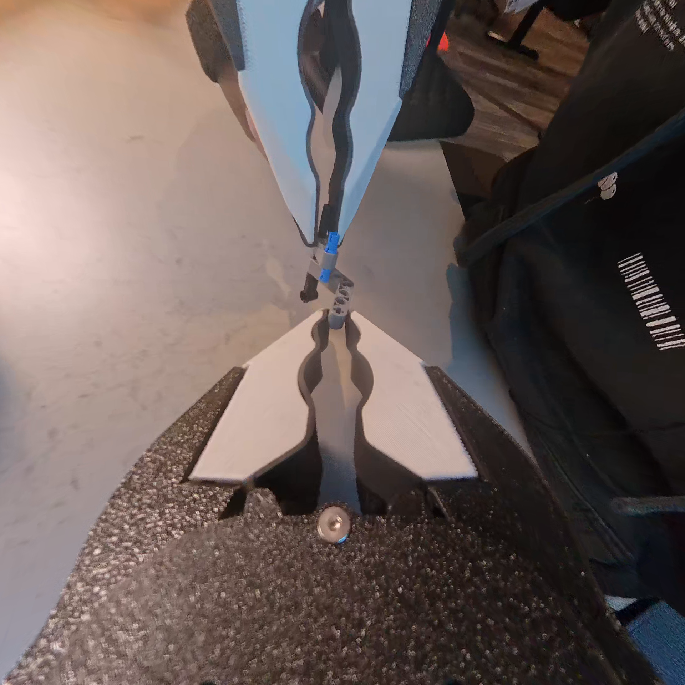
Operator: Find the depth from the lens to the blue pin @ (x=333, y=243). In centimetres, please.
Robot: 12.8 centimetres
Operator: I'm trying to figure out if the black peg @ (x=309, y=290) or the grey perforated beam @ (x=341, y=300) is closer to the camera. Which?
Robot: the grey perforated beam
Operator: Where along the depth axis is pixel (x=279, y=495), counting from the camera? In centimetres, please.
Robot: 7.1 centimetres
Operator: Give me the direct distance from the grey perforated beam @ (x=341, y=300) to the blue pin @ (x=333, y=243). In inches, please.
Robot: 1.0 inches
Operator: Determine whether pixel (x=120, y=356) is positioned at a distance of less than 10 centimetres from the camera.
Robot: no
